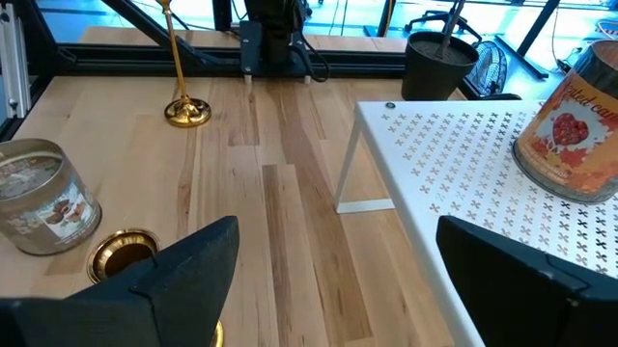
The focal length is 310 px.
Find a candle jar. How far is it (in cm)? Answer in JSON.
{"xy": [50, 208], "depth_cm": 27.3}
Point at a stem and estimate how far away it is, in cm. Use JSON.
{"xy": [454, 20], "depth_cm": 48.1}
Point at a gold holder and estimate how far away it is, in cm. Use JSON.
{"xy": [187, 112], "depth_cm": 46.1}
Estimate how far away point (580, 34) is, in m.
3.113
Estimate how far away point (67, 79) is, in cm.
49.4
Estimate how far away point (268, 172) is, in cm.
41.7
